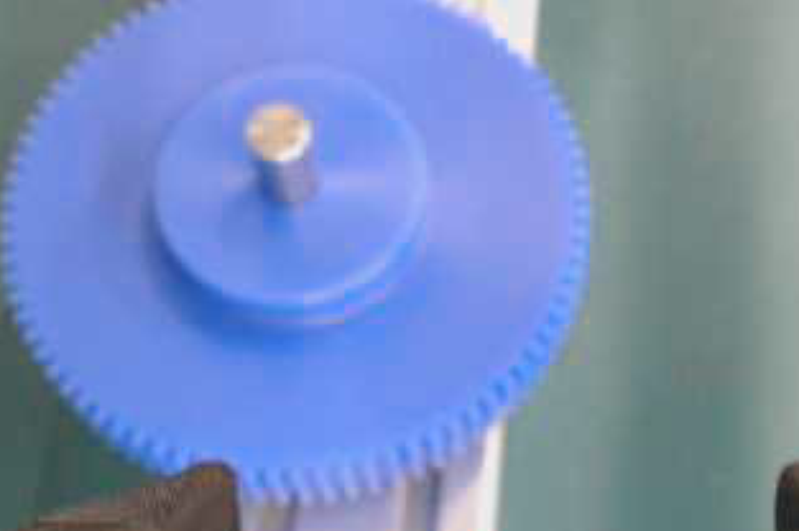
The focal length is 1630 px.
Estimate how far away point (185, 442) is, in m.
0.338
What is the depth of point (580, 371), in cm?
39.7
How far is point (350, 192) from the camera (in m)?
0.343
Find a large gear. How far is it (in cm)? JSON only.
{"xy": [330, 343], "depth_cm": 34.4}
